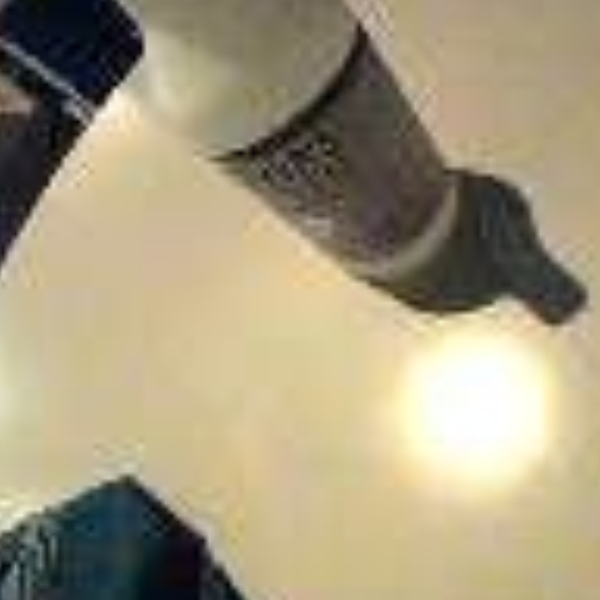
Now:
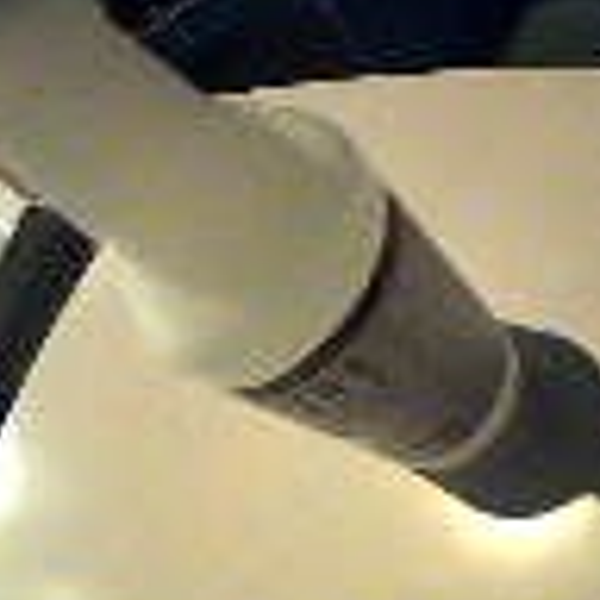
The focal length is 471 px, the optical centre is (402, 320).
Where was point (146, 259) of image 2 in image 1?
[185, 40]
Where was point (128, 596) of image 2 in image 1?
[106, 423]
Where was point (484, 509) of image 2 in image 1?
[422, 310]
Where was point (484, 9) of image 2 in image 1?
out of view
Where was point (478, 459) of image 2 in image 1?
[415, 273]
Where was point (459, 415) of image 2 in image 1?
[398, 214]
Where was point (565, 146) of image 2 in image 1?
[518, 35]
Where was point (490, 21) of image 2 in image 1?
out of view
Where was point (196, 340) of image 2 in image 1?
[210, 105]
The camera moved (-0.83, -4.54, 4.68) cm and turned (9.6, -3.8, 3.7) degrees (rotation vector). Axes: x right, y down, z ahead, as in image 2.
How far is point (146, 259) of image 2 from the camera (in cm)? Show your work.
Same point in image 1: (185, 40)
Lens distortion: too large to triangulate
Estimated depth ~ 9.0 cm
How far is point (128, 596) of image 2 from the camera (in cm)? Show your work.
Same point in image 1: (106, 423)
Lens distortion: too large to triangulate
Estimated depth ~ 26.5 cm
